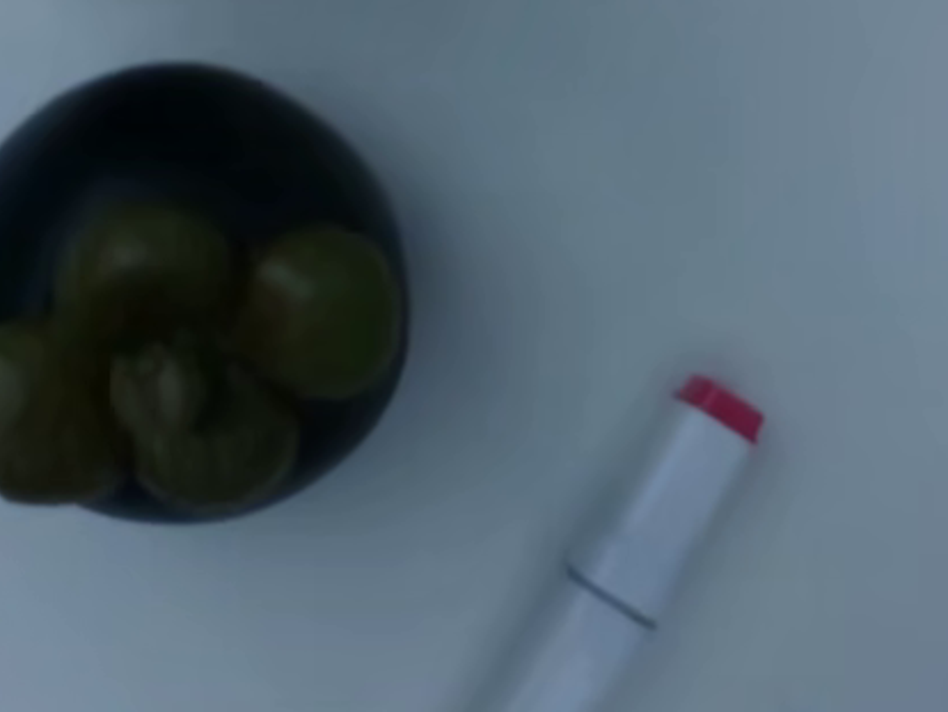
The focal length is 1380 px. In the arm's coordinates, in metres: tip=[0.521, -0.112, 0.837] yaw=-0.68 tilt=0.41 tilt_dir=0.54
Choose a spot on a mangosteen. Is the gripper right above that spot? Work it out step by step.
Mangosteen: pixel (166, 296)
Going straight down, the gripper lands at: (353, 435)
Gap right in the image ≈ -0.026 m
Gap up in the image ≈ 0.023 m
Image right, in the arm's axes = (cos(yaw), sin(yaw)) = (cos(-0.68), sin(-0.68)) = (0.778, -0.629)
Image up, in the arm's axes = (-sin(yaw), cos(yaw)) = (0.629, 0.778)
Move = gap right × image right + gap up × image up = -0.026 × (0.778, -0.629) + 0.023 × (0.629, 0.778) = (-0.006, 0.034) m
New position = tip + move = (0.521, -0.112) + (-0.006, 0.034) = (0.515, -0.078) m
Distance to move = √((-0.006)² + 0.034²) = 0.035 m
Lined up (within 0.02 m)? 0.035 ≥ 0.02, so no
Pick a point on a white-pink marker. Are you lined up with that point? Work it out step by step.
White-pink marker: pixel (635, 571)
Going straight down, the gripper lands at: (353, 435)
Gap right in the image ≈ 0.052 m
Gap up in the image ≈ -0.029 m
Image right, in the arm's axes = (cos(yaw), sin(yaw)) = (cos(-0.68), sin(-0.68)) = (0.778, -0.629)
Image up, in the arm's axes = (-sin(yaw), cos(yaw)) = (0.629, 0.778)
Move = gap right × image right + gap up × image up = 0.052 × (0.778, -0.629) + (-0.029) × (0.629, 0.778) = (0.022, -0.055) m
New position = tip + move = (0.521, -0.112) + (0.022, -0.055) = (0.543, -0.167) m
Distance to move = √(0.022² + (-0.055)²) = 0.059 m
Lined up (within 0.02 m)? 0.059 ≥ 0.02, so no
